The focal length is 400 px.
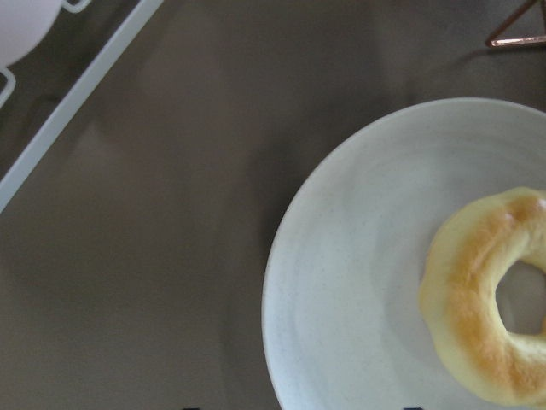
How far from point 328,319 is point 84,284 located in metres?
0.12

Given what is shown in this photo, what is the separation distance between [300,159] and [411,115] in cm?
5.8

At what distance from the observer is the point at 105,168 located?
20.4cm

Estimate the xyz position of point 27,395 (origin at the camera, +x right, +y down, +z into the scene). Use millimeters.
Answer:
(-121, 93, 195)

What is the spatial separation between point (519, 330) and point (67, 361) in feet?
0.76

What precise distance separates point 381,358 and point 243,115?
5.69 inches

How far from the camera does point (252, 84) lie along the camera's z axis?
21.1 cm

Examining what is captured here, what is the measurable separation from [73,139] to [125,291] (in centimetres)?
8.3

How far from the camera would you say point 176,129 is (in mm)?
207

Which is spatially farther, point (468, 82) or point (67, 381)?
point (468, 82)

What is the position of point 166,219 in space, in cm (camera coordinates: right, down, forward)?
(-5.5, 0.6, 20.4)

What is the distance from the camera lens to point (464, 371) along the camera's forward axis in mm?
178

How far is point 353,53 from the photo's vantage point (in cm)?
21.5

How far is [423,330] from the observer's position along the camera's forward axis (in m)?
0.20

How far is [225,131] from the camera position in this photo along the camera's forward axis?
209mm

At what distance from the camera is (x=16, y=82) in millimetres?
202

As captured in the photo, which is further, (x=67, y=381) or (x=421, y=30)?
(x=421, y=30)

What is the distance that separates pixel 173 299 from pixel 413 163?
14.2cm

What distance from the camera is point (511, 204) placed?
0.18m

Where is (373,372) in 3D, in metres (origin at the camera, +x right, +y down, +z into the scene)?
(0.051, 0.084, 0.202)
